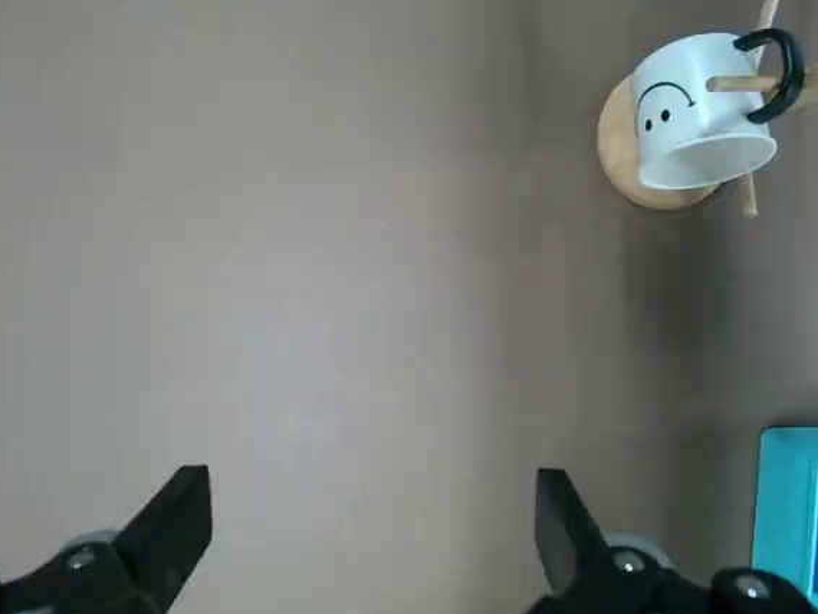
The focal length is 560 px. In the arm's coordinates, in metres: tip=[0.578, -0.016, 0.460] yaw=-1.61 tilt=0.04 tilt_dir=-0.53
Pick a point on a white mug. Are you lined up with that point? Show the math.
White mug: pixel (702, 137)
Where the gripper would land: (397, 305)
Error right in the image ≈ 0.215 m
Error up in the image ≈ 0.139 m
Image right, in the arm's axes = (cos(yaw), sin(yaw)) = (cos(-1.61), sin(-1.61)) = (-0.039, -0.999)
Image up, in the arm's axes = (-sin(yaw), cos(yaw)) = (0.999, -0.039)
Move = error right * image right + error up * image up = 0.215 * (-0.039, -0.999) + 0.139 * (0.999, -0.039) = (0.130, -0.220) m
Goal = tip + move = (0.578, -0.016) + (0.130, -0.220) = (0.708, -0.236) m
Distance to move = sqrt(0.130^2 + (-0.220)^2) = 0.256 m
Lined up (within 0.02 m)? 0.256 >= 0.02, so no
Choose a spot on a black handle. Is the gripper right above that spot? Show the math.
Black handle: pixel (792, 56)
Where the gripper would land: (397, 305)
Error right in the image ≈ 0.262 m
Error up in the image ≈ 0.185 m
Image right, in the arm's axes = (cos(yaw), sin(yaw)) = (cos(-1.61), sin(-1.61)) = (-0.039, -0.999)
Image up, in the arm's axes = (-sin(yaw), cos(yaw)) = (0.999, -0.039)
Move = error right * image right + error up * image up = 0.262 * (-0.039, -0.999) + 0.185 * (0.999, -0.039) = (0.175, -0.269) m
Goal = tip + move = (0.578, -0.016) + (0.175, -0.269) = (0.753, -0.285) m
Distance to move = sqrt(0.175^2 + (-0.269)^2) = 0.321 m
Lined up (within 0.02 m)? 0.321 >= 0.02, so no
